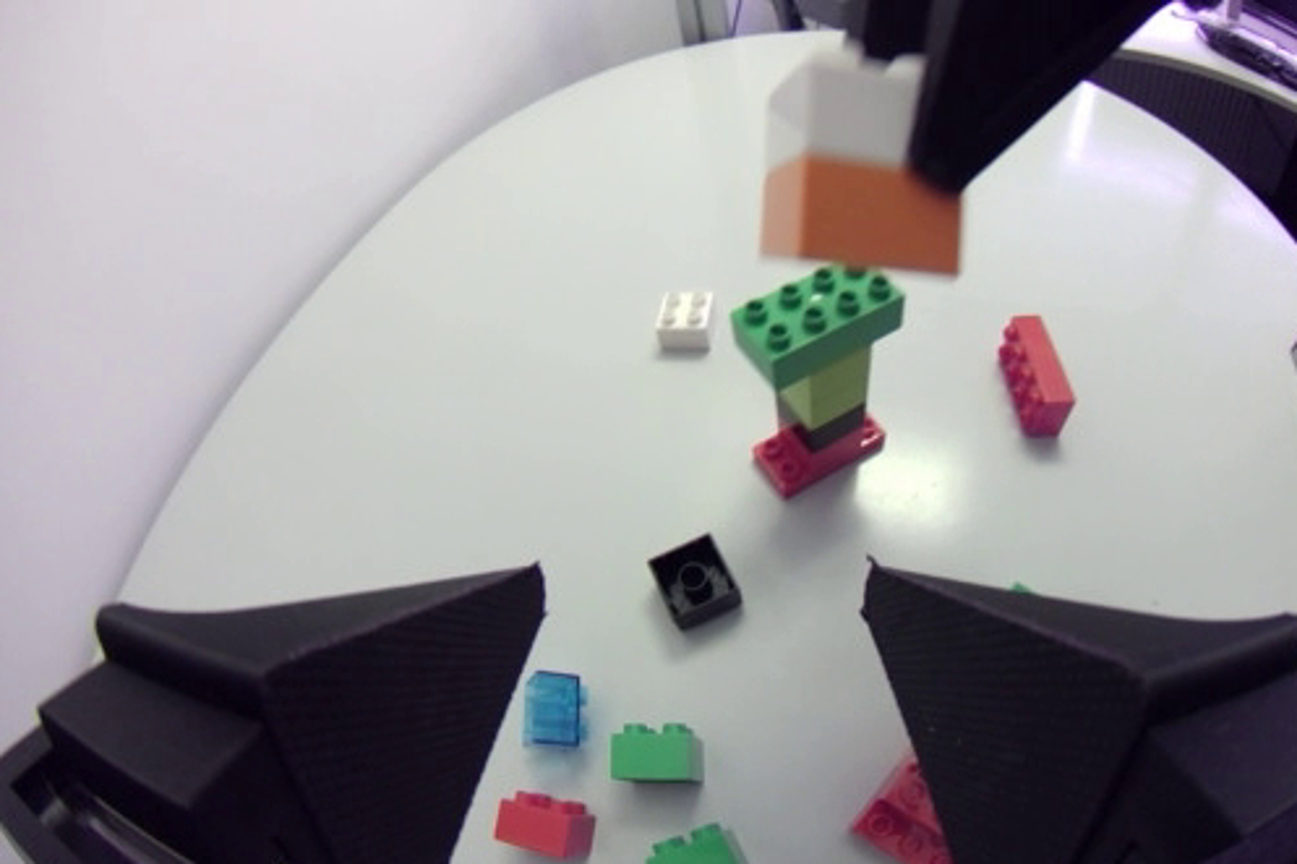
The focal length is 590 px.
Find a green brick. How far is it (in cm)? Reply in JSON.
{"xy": [823, 317], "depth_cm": 21.1}
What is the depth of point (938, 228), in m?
0.095
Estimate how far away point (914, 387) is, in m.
0.318
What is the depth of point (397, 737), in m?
0.063
